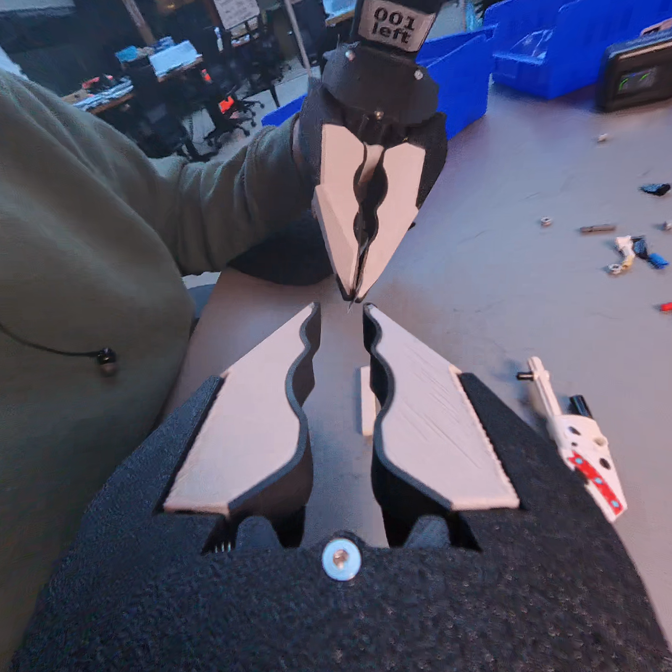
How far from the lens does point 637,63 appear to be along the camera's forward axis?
1.199ft

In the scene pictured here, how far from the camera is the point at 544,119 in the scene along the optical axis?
17.71 inches

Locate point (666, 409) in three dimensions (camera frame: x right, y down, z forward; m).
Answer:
(0.173, 0.039, 0.171)

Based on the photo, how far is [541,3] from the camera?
554mm

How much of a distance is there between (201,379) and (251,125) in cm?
513.1

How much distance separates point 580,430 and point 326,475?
14.1 centimetres

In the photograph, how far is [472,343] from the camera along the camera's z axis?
0.24 m

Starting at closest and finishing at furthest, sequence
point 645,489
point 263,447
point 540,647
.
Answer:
1. point 540,647
2. point 263,447
3. point 645,489

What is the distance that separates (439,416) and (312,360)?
205mm

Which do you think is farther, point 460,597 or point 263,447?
point 263,447

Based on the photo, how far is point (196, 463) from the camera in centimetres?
7.1

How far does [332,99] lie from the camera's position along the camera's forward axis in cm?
20.3

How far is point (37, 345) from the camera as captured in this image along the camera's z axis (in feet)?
0.73

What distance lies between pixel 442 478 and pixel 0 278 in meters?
0.29

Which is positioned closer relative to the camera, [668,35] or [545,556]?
[545,556]

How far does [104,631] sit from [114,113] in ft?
12.48

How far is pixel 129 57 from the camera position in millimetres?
5121

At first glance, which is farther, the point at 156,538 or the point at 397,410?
the point at 397,410

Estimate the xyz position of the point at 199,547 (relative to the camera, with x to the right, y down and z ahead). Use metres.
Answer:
(-0.023, 0.035, 0.057)

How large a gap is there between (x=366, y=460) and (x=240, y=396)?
0.14m

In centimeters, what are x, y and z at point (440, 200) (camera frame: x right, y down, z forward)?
(12.2, -15.7, 39.3)

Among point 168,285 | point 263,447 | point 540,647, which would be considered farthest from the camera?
point 168,285

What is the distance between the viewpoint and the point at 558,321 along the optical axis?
0.23 metres
